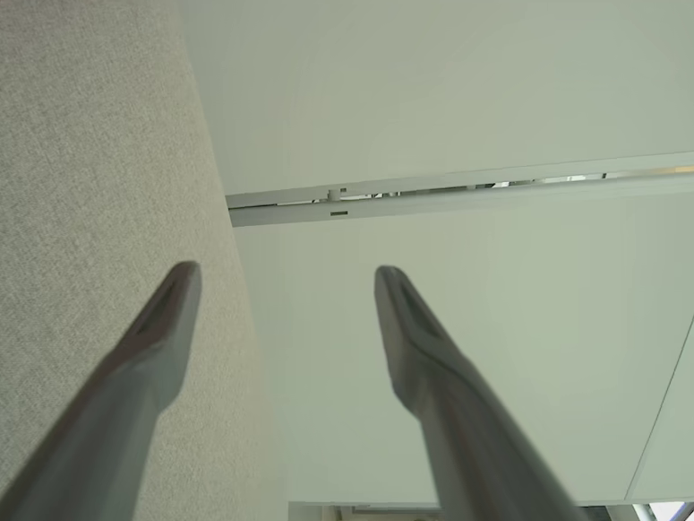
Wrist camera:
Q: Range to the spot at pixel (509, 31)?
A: It's about 73.2 cm away.
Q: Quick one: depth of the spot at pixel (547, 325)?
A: Around 103.8 cm.
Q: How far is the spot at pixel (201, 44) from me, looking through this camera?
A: Maybe 71.9 cm.
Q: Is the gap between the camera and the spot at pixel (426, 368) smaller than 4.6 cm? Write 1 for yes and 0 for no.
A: 0
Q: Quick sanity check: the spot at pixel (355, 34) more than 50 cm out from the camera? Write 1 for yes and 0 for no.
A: 1
